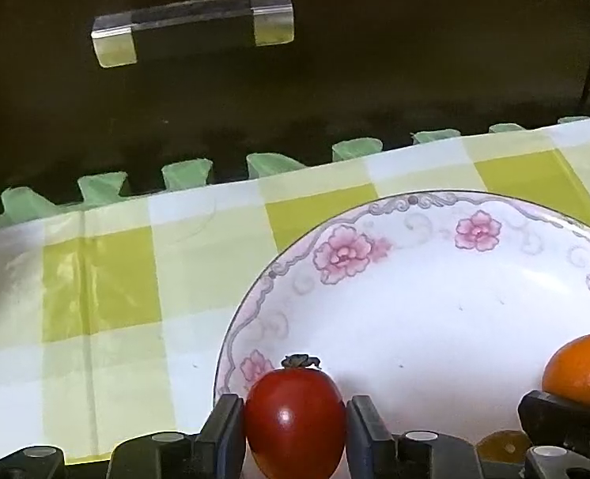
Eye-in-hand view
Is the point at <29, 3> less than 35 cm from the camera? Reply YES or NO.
YES

